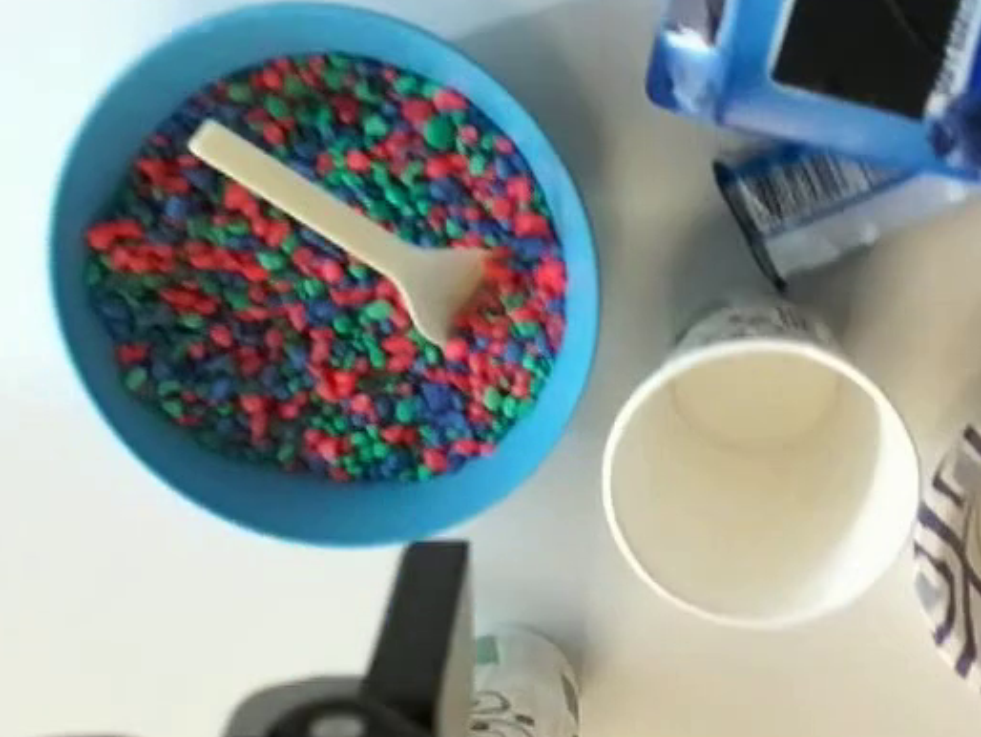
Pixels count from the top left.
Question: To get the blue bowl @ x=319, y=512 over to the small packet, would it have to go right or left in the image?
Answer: right

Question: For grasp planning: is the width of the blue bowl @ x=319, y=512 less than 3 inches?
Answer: no

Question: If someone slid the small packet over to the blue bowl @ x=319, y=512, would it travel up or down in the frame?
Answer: down

